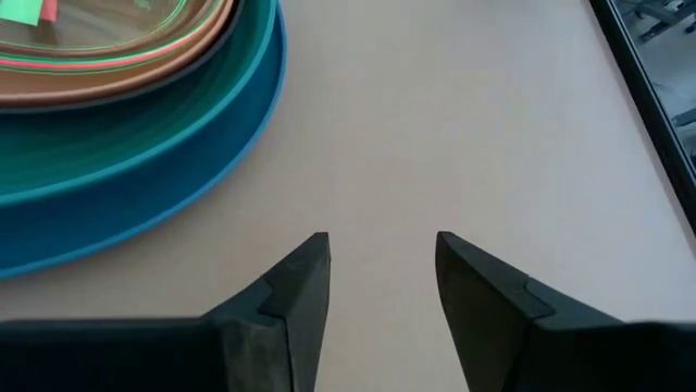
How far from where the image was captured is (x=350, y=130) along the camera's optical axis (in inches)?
9.10

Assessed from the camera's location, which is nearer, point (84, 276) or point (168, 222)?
point (84, 276)

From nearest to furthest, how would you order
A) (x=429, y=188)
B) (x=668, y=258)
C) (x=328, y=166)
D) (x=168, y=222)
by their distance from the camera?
(x=168, y=222) → (x=328, y=166) → (x=429, y=188) → (x=668, y=258)

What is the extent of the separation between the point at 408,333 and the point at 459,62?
0.235 meters

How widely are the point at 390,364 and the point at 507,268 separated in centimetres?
13.0

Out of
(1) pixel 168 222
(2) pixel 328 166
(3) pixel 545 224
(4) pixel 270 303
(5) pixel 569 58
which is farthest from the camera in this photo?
(5) pixel 569 58

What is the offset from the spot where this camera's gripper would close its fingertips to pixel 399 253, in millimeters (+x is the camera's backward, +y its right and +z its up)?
(-105, 20, -16)

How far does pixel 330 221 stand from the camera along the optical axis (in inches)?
7.94

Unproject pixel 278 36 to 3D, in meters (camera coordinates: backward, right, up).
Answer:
(-0.213, -0.042, 0.097)

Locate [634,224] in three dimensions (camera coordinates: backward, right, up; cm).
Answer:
(-34.0, 27.8, -2.8)

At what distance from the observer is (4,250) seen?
0.408 feet

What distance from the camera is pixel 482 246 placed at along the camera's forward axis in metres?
0.245

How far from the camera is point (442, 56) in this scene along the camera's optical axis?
0.303m

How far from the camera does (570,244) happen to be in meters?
0.287

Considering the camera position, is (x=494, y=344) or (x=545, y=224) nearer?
(x=494, y=344)

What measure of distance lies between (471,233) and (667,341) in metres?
0.214

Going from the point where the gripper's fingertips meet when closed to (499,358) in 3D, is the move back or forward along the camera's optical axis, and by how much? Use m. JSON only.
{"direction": "back", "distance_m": 0.039}

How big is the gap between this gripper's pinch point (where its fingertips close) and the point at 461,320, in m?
0.031

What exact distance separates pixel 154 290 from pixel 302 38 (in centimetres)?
18.3

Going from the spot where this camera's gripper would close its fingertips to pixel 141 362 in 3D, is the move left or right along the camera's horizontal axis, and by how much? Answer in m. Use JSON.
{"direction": "left", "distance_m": 0.032}

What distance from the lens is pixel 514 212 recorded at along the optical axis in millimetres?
271

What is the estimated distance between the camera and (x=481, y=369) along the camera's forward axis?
0.078 m

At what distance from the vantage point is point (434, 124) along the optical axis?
10.54 inches

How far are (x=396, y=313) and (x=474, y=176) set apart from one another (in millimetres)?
125

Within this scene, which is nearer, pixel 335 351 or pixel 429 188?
pixel 335 351

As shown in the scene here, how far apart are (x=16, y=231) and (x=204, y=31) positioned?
120 millimetres

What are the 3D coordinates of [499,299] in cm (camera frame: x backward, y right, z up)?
(-6.9, 3.0, -2.0)
